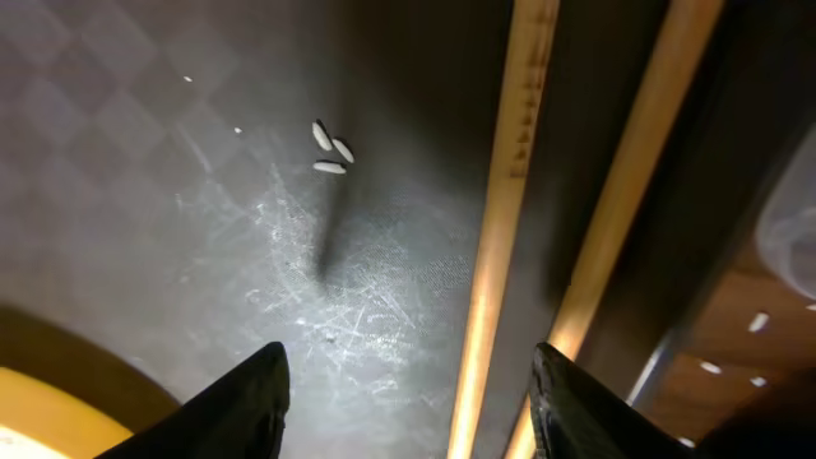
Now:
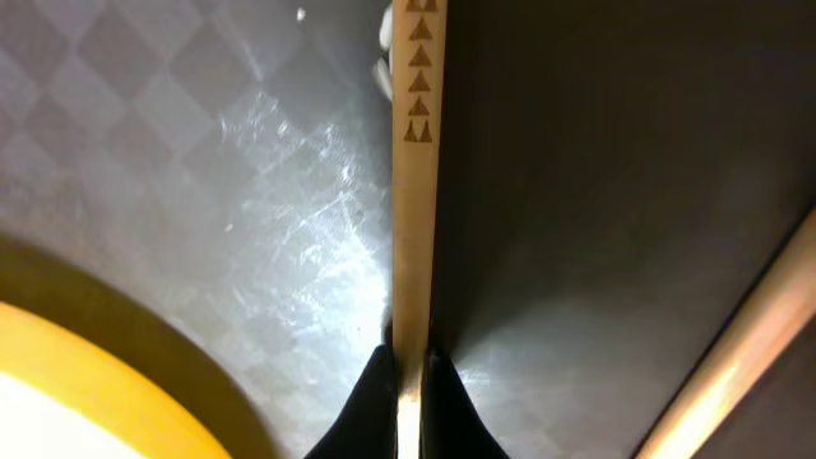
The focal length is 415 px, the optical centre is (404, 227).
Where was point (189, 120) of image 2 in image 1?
[152, 200]
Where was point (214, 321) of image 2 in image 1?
[171, 358]
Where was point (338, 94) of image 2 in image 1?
[267, 181]
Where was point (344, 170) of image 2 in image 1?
[274, 232]
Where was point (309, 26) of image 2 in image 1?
[243, 136]
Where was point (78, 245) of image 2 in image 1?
[47, 301]
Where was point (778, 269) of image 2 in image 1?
[575, 286]
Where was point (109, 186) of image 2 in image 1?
[80, 251]
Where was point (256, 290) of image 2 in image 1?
[207, 328]
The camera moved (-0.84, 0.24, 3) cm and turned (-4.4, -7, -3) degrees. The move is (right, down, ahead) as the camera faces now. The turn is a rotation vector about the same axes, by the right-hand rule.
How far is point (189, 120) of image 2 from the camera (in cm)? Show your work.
Match in image 1: (152, 200)
Lens distortion: small
Without the rotation = (152, 200) rotated by (4.4, 7, 3) degrees = (217, 159)
Shift in y = 159 - 120 = 39 px
Pixels from centre = 159 - 227 = -68 px
Depth = (focal length * move down - pixels from centre * move ahead) / shift = (415 * 0.24 - (-68) * 3) / 39 = (99.6 - (-204)) / 39 = 303.6 / 39 = 7.8 cm
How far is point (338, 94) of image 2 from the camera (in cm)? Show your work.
Match in image 1: (267, 181)
Lens distortion: small
Without the rotation = (267, 181) rotated by (4.4, 7, 3) degrees = (323, 145)
Shift in y = 145 - 94 = 51 px
Pixels from centre = 145 - 227 = -82 px
Depth = (focal length * move down - pixels from centre * move ahead) / shift = (415 * 0.24 - (-82) * 3) / 51 = (99.6 - (-246)) / 51 = 345.6 / 51 = 6.8 cm
